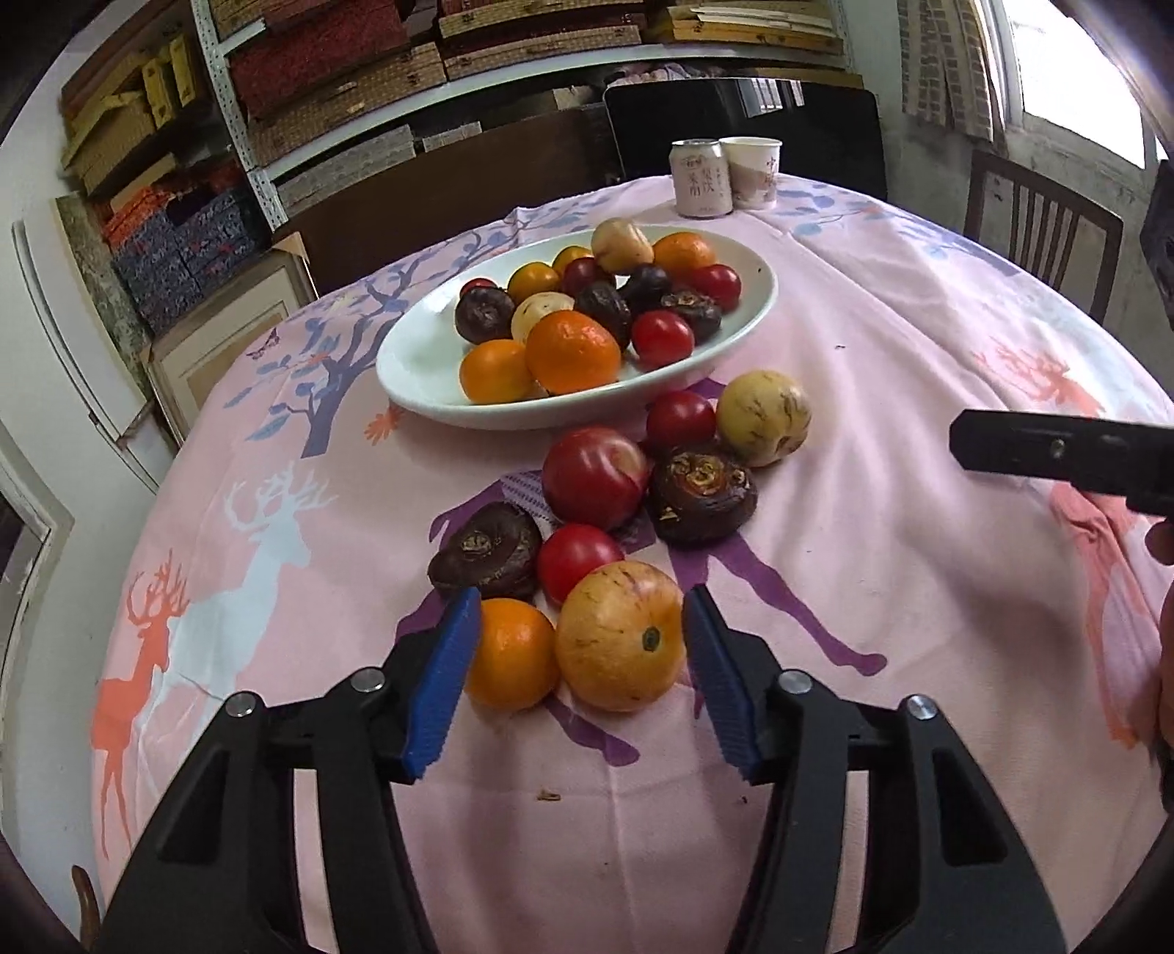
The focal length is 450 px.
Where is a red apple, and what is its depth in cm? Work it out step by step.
Position in the image: (596, 472)
Edge pixels: (543, 466), (646, 486)
Size in the image = √((646 − 543)² + (486 − 466)²) = 105 px
Actual size ≈ 3.9 cm
Depth = focal length × actual size / size in the image = 450 × 3.9 / 105 = 16.7 cm
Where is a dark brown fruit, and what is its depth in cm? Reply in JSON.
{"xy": [491, 555], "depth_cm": 15.9}
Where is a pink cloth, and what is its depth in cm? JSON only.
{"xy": [886, 571], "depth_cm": 13.6}
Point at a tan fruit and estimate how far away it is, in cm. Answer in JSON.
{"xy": [764, 412], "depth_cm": 16.0}
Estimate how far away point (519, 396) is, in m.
0.222
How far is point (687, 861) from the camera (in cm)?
9.1
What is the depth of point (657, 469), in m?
0.171
